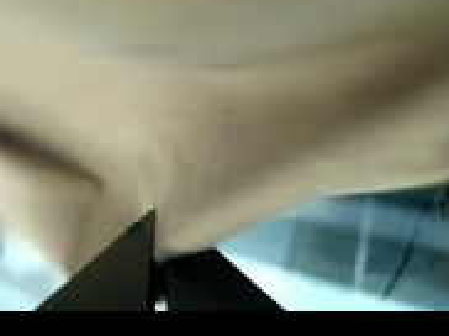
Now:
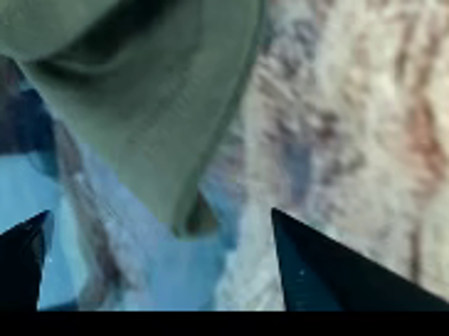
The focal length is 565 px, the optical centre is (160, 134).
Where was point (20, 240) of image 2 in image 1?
on the gripper
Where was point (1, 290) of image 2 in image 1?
on the gripper
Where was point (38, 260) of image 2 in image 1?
on the gripper
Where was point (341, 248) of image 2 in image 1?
on the gripper
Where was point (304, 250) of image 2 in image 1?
on the gripper
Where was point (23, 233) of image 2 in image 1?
on the gripper
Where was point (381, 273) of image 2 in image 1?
on the gripper
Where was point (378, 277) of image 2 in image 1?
on the gripper
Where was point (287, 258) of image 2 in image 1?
on the gripper
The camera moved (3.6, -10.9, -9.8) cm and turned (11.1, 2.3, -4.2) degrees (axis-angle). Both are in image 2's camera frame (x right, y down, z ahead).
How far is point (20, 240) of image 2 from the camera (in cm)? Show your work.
Same point in image 1: it moves with the camera, so can't triangulate
Depth ~ 16.8 cm
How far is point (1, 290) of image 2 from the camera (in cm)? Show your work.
Same point in image 1: it moves with the camera, so can't triangulate
Depth ~ 15.3 cm
